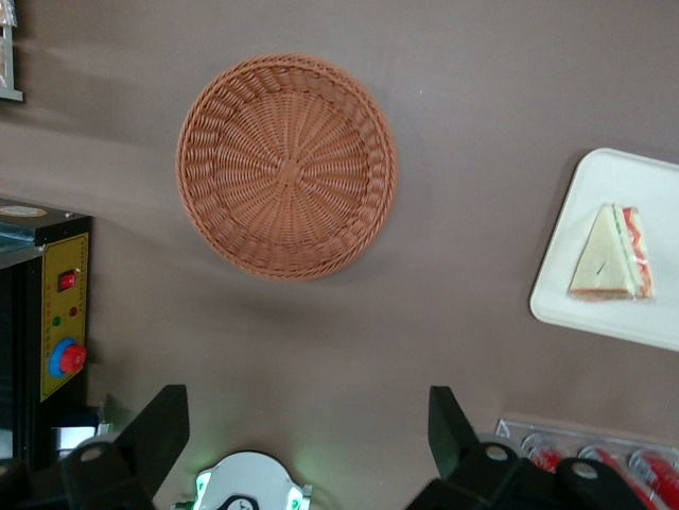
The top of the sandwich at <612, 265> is 10.4 cm above the work surface.
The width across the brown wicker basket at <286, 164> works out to 28.9 cm.
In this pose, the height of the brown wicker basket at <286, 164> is 5.3 cm.
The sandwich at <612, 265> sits 56.1 cm from the camera.
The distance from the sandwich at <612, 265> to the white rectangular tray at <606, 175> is 12.9 cm.
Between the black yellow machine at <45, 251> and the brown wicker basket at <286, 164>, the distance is 33.1 cm.
